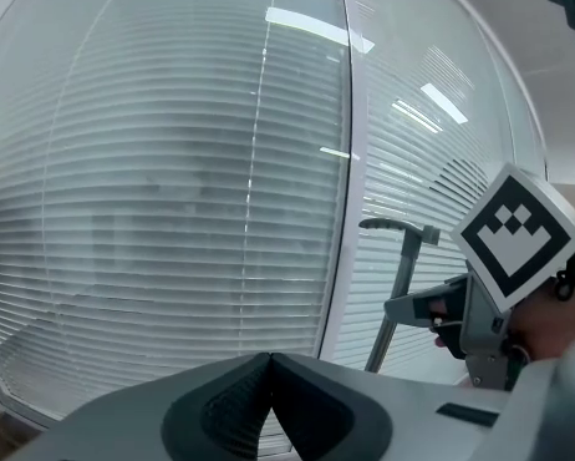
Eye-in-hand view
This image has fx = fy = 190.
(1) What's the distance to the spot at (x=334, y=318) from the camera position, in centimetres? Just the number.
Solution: 32
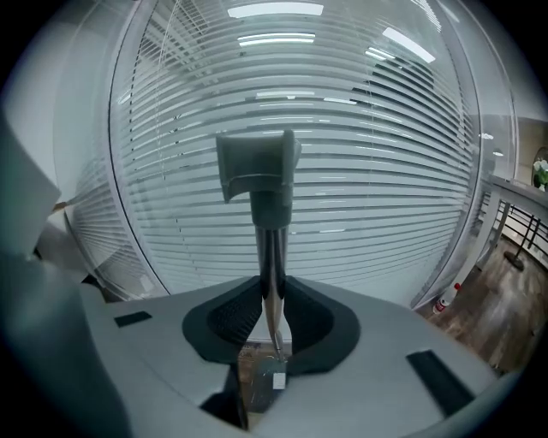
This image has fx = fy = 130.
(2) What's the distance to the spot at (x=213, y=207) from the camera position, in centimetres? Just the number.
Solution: 22
